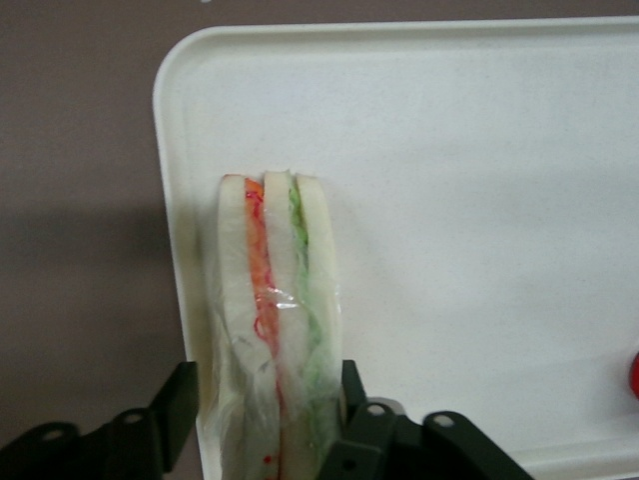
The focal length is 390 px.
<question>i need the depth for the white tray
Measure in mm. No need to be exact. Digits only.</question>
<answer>212</answer>
